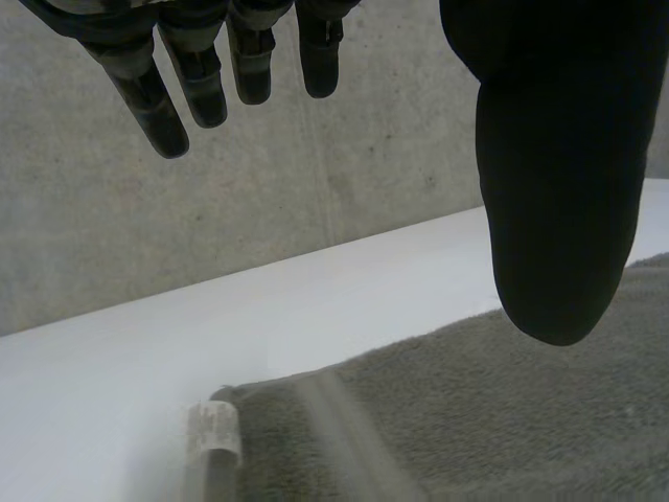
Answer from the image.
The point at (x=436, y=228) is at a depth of 28.6 in.
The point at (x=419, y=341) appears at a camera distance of 14.9 in.
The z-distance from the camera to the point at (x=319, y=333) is 16.7 in.
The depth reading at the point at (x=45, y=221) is 22.2 in.
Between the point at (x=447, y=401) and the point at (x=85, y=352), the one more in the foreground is the point at (x=447, y=401).
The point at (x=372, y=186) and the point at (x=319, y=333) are 14.9 in apart.
